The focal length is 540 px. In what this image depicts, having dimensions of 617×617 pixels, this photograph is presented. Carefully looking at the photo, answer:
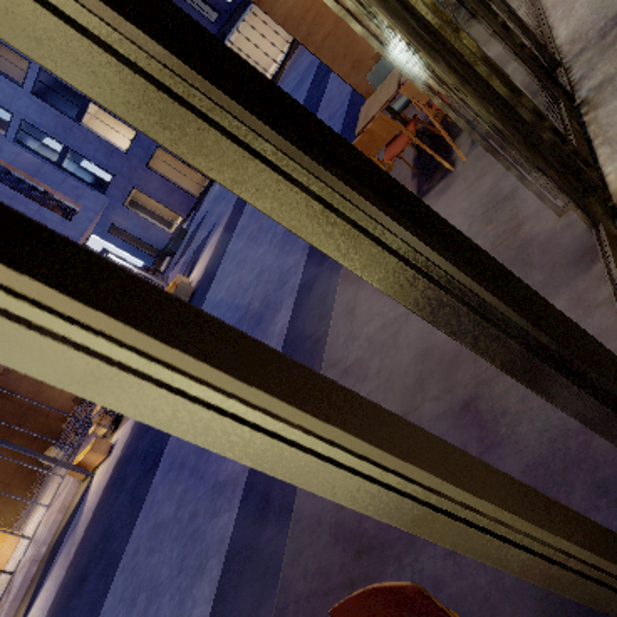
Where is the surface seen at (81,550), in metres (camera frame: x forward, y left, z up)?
(11.92, 4.57, -5.05)

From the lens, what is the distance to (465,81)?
230 cm

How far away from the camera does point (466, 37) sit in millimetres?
2313

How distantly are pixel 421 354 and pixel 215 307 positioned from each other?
33.4 feet

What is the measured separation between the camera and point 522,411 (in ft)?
8.58

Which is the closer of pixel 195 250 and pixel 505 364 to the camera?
pixel 505 364

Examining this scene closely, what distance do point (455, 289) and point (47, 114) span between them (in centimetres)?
3841

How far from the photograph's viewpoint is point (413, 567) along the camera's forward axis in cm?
274

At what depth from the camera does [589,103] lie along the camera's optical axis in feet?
11.5

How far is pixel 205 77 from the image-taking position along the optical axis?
1.12m

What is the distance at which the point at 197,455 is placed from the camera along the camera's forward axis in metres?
8.51

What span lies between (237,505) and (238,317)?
16.8 ft

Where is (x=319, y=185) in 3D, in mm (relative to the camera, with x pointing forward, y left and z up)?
(1214, -33, 273)

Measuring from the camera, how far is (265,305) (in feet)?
31.6

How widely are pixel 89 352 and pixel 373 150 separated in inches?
179

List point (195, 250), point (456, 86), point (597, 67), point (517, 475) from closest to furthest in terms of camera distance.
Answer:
point (456, 86) < point (517, 475) < point (597, 67) < point (195, 250)

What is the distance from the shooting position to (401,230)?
1.28m

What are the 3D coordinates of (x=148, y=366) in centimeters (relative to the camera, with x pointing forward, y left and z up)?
(76, 21, -8)

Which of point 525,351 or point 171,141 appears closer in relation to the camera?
point 171,141

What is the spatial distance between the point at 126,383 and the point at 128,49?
0.66 metres

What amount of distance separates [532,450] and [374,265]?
5.32ft

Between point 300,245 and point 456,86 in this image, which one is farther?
point 300,245

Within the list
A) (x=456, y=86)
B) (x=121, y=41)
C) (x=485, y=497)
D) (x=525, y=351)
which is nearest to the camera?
(x=485, y=497)
